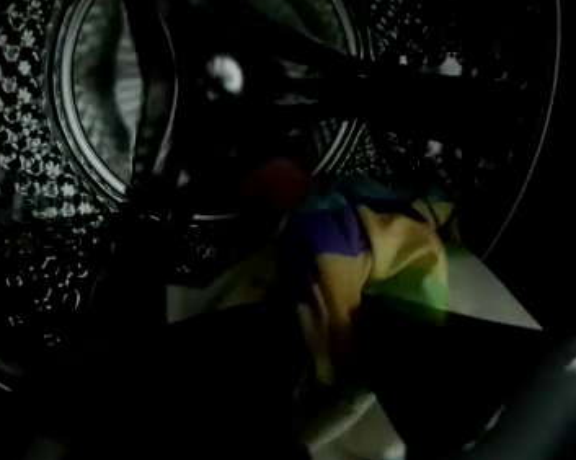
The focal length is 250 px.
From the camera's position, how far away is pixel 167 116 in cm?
33.3

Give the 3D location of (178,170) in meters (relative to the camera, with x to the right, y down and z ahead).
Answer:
(-0.187, -0.094, 0.404)

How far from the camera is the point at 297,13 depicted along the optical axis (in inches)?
12.43

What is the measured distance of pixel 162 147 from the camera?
0.37 metres

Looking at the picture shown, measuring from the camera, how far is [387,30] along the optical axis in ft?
0.89

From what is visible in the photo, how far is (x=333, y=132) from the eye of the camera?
0.44 meters

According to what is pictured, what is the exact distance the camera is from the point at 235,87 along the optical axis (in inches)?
14.45

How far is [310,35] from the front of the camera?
13.42 inches

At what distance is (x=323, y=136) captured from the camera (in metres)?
0.44

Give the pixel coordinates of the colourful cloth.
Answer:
(367,245)
